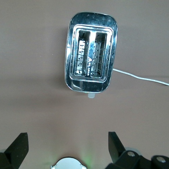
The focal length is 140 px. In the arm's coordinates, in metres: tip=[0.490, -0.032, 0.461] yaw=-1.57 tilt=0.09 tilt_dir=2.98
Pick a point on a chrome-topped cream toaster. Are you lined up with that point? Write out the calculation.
Chrome-topped cream toaster: pixel (91, 51)
Going straight down, the gripper lands at: (74, 85)
Error right in the picture ≈ 0.055 m
Error up in the picture ≈ 0.106 m
Picture right, in the arm's axes = (cos(yaw), sin(yaw)) = (cos(-1.57), sin(-1.57)) = (0.001, -1.000)
Picture up, in the arm's axes = (-sin(yaw), cos(yaw)) = (1.000, 0.001)
Move = error right * picture right + error up * picture up = 0.055 * (0.001, -1.000) + 0.106 * (1.000, 0.001) = (0.106, -0.055) m
New position = tip + move = (0.490, -0.032) + (0.106, -0.055) = (0.596, -0.087) m
Distance to move = sqrt(0.106^2 + (-0.055)^2) = 0.119 m
Lined up (within 0.02 m)? 0.119 >= 0.02, so no
